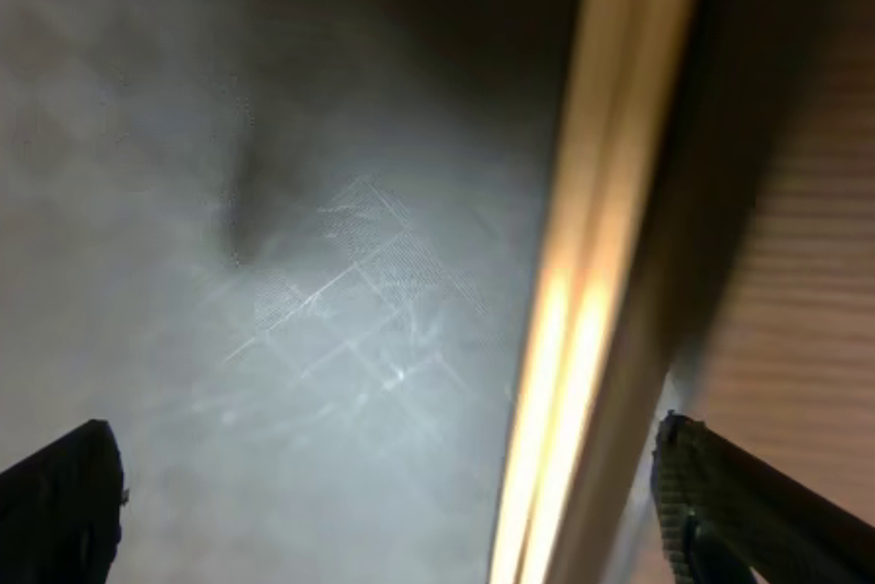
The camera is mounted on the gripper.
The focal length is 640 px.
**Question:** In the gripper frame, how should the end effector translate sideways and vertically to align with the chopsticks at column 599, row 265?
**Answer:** 4.0 cm to the right; 2.1 cm up

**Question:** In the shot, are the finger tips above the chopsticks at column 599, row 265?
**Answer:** no

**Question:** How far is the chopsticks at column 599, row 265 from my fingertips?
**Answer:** about 5.3 cm

